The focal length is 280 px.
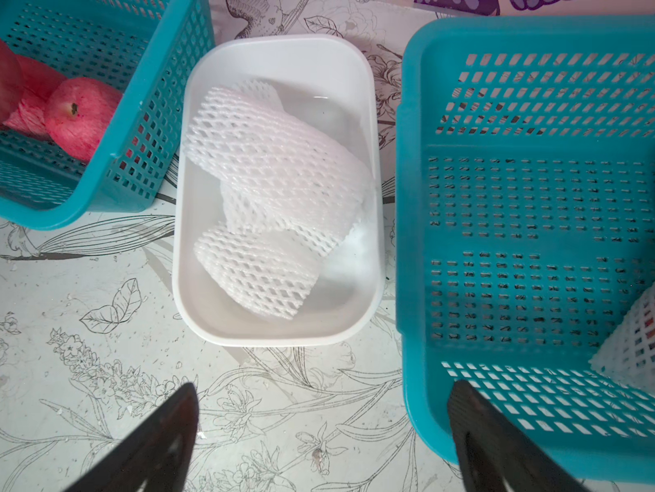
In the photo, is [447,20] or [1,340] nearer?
[447,20]

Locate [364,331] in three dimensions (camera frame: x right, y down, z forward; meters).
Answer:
(0.035, 0.075, 0.263)

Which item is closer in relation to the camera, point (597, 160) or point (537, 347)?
point (537, 347)

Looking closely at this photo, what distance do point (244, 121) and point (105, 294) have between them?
22.3 centimetres

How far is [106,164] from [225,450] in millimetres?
241

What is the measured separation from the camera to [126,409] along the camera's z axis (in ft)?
0.852

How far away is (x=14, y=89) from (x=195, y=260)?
0.212 meters

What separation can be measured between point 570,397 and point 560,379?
3.0 centimetres

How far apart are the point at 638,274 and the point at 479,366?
0.175 metres

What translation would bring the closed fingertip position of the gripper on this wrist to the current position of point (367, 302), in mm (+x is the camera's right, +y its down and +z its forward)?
(30, -11, 109)

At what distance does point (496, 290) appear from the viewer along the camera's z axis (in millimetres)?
260

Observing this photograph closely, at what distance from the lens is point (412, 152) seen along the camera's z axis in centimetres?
17.8

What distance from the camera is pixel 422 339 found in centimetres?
16.1

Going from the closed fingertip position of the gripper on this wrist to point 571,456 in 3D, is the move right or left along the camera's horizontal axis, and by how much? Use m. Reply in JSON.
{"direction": "right", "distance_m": 0.127}

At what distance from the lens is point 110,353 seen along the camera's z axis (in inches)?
10.56

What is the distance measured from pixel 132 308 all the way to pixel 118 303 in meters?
0.015

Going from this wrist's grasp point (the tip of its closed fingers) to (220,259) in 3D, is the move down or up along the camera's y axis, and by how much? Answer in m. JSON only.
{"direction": "up", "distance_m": 0.039}

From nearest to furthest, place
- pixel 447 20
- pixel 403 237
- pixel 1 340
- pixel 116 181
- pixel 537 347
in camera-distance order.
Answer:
pixel 403 237 → pixel 447 20 → pixel 116 181 → pixel 537 347 → pixel 1 340

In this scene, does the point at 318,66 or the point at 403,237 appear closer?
the point at 403,237

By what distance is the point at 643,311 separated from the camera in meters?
0.227

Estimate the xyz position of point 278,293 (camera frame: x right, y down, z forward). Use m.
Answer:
(-0.038, 0.035, 0.216)

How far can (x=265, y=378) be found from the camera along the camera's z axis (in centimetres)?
26.0

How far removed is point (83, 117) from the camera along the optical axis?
0.226m

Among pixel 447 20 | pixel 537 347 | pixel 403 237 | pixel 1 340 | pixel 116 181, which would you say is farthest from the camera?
pixel 1 340

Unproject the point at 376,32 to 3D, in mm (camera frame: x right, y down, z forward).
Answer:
(55, -225, 311)

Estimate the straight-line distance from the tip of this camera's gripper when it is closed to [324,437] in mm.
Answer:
190

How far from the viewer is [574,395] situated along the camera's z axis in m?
0.197
